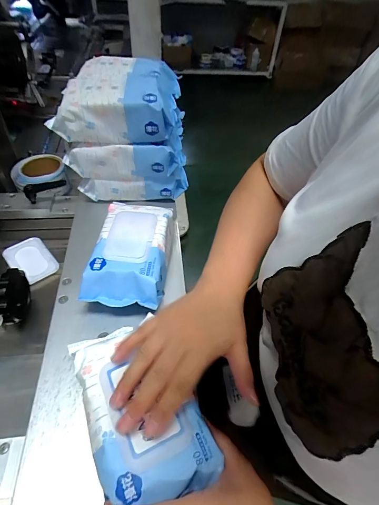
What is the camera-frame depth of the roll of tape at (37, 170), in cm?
60.8
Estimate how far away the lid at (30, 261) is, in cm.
50.2
